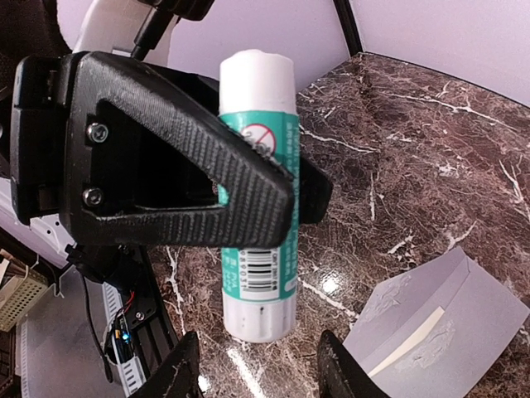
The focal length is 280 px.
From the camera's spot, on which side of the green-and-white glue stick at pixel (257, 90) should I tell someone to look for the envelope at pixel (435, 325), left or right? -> right
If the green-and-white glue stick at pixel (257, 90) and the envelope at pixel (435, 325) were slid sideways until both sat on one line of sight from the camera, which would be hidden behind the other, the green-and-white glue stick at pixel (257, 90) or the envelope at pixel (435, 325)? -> the envelope
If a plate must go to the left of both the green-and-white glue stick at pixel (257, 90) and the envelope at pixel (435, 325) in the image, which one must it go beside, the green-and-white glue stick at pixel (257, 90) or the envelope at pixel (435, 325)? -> the green-and-white glue stick
